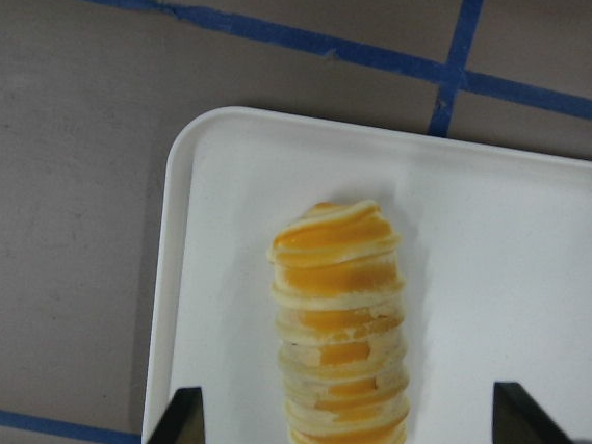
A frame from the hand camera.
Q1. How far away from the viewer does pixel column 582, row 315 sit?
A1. Roughly 0.264 m.

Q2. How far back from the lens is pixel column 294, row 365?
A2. The depth is 0.232 m.

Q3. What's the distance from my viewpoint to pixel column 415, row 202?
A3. Pixel column 415, row 202 sits about 0.249 m away.

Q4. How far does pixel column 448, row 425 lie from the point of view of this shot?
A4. Roughly 0.278 m from the viewpoint.

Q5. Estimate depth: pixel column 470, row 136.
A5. Approximately 0.244 m.

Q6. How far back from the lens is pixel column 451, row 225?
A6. Depth: 0.252 m.

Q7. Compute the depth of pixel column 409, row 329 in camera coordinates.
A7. 0.265 m from the camera.

